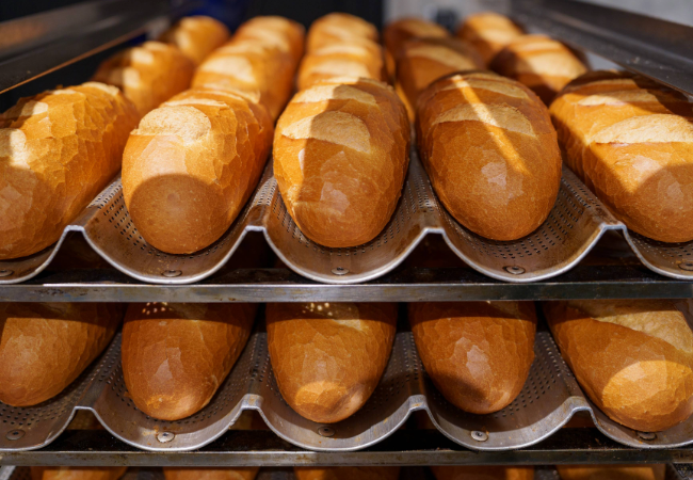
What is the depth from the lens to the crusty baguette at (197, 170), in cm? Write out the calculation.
Edges: (192, 88), (192, 253)
Real span across the view ≈ 10.3 cm
Apparent span = 253 − 88 = 165 px
Focal length ≈ 710 px
Distance = focal length × real span / apparent span = 710 × 10.3 / 165 = 44.3 cm
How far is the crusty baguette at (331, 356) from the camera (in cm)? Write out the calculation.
Edges: (266, 330), (396, 330)
Real span across the view ≈ 8.6 cm
Apparent span = 396 − 266 = 130 px
Distance = focal length × real span / apparent span = 710 × 8.6 / 130 = 47.0 cm
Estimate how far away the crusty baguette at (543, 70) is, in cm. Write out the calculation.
Edges: (489, 64), (587, 70)
Real span across the view ≈ 9.1 cm
Apparent span = √((587 − 489)² + (70 − 64)²) = 98 px
Distance = focal length × real span / apparent span = 710 × 9.1 / 98 = 65.9 cm
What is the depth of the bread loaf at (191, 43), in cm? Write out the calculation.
Edges: (159, 40), (229, 32)
Real span across the view ≈ 8.0 cm
Apparent span = √((229 − 159)² + (40 − 32)²) = 70 px
Distance = focal length × real span / apparent span = 710 × 8.0 / 70 = 81.1 cm
